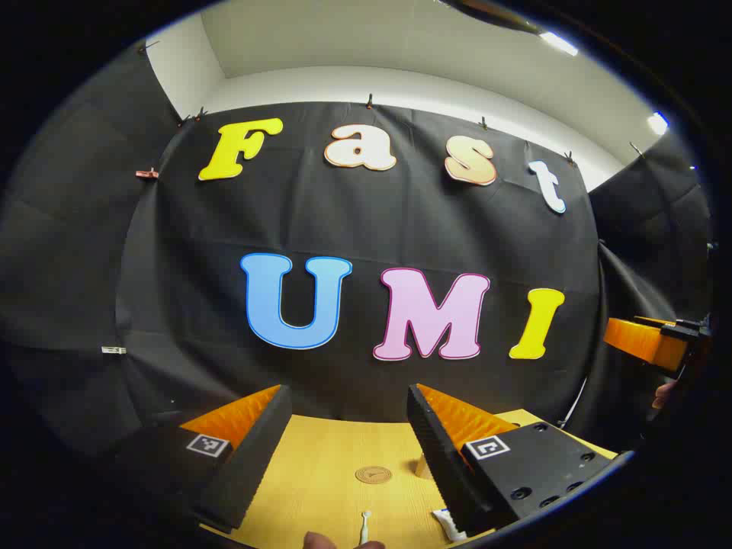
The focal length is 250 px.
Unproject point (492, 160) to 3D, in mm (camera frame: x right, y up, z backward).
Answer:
(486, 491, -744)

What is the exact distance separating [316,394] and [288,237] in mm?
586

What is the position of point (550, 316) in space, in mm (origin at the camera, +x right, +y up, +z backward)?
(694, -170, -711)

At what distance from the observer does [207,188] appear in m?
0.688

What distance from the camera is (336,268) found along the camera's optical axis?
0.685 m

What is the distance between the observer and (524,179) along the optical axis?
725mm

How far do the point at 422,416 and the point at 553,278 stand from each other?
89.3 cm

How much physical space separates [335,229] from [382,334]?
1.227 ft

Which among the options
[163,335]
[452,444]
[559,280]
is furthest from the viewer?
[559,280]

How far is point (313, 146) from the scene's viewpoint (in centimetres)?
72.4

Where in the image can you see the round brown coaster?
[373,474]

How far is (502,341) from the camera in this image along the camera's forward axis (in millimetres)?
710

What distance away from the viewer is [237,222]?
68.0 cm

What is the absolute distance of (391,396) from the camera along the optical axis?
71.1 cm

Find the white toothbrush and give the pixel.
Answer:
[364, 528]

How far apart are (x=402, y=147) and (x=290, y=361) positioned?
893mm

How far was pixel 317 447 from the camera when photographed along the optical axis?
1.764 ft

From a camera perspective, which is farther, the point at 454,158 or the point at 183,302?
the point at 454,158

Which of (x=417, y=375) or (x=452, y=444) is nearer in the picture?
(x=452, y=444)

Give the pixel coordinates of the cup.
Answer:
(423, 466)

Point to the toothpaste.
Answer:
(447,522)
